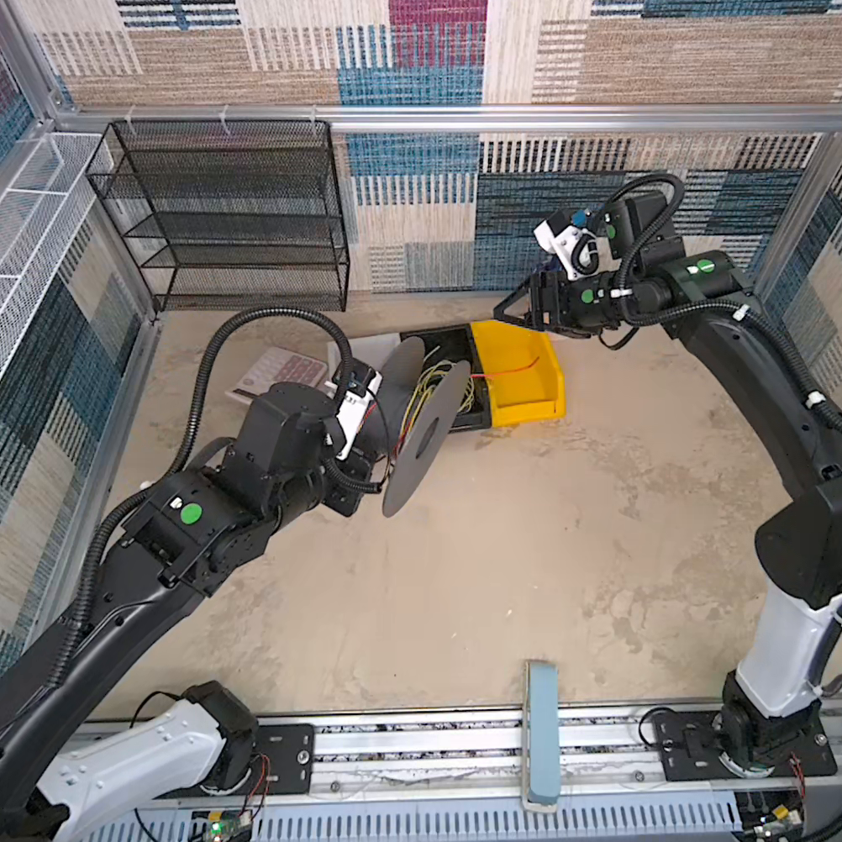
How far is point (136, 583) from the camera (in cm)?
43.6
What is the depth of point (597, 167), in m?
1.091
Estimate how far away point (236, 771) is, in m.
0.666
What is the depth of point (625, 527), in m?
0.939
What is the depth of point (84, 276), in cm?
105.3
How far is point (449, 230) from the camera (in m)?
1.172
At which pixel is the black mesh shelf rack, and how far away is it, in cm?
(224, 207), 112.2 cm
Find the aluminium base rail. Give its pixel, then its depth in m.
(396, 760), 0.756 m
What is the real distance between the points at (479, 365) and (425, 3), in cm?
52.7
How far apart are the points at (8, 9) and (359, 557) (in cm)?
86.9
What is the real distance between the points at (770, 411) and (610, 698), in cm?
46.3
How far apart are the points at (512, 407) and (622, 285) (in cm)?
43.5
